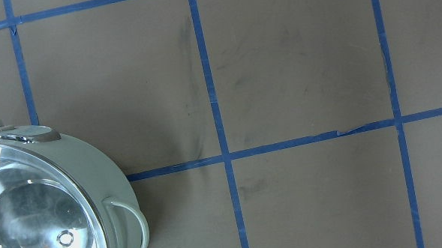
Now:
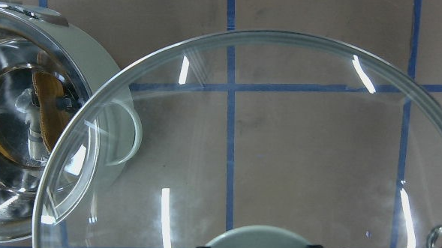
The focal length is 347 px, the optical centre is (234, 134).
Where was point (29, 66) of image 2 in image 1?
[30, 182]
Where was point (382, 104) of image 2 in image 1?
[376, 141]
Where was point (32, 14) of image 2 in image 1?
[24, 138]
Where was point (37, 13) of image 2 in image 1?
[29, 136]
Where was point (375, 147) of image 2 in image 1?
[381, 185]
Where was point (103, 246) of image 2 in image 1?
out of view
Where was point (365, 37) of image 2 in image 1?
[343, 82]
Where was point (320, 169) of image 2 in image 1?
[332, 218]
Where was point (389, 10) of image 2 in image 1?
[358, 54]
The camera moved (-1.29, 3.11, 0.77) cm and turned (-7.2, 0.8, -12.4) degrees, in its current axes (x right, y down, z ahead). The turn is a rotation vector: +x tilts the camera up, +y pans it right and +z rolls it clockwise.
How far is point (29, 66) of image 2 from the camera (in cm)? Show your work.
Same point in image 1: (30, 182)
Lens distortion: small
Without the rotation = (30, 182) rotated by (7.2, -0.8, 12.4) degrees = (23, 93)
Shift in y = 93 − 66 = 27 px
Pixels from centre = 93 − 134 = -41 px
Depth = (focal length × move down − pixels from centre × move ahead) ÷ shift = (347 × 3.11 − (-41) × 0.77) ÷ 27 = (1079.17 − (-31.57)) ÷ 27 = 1110.74 ÷ 27 = 41.1 cm
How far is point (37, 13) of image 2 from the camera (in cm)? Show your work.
Same point in image 1: (29, 136)
Lens distortion: small
Without the rotation = (29, 136) rotated by (7.2, -0.8, 12.4) degrees = (28, 46)
Shift in y = 46 − 13 = 33 px
Pixels from centre = 46 − 134 = -88 px
Depth = (focal length × move down − pixels from centre × move ahead) ÷ shift = (347 × 3.11 − (-88) × 0.77) ÷ 33 = (1079.17 − (-67.76)) ÷ 33 = 1146.93 ÷ 33 = 34.8 cm
